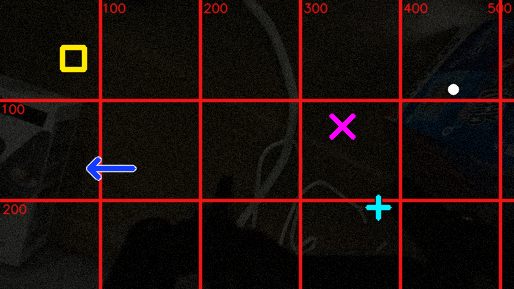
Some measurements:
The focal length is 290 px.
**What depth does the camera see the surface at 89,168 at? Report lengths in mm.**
429 millimetres.

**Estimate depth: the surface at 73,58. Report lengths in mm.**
393 millimetres.

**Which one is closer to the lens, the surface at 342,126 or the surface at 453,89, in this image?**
The surface at 453,89.

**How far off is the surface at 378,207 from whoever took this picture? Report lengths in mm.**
463 millimetres.

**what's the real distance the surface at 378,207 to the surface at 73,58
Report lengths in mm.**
490 millimetres.

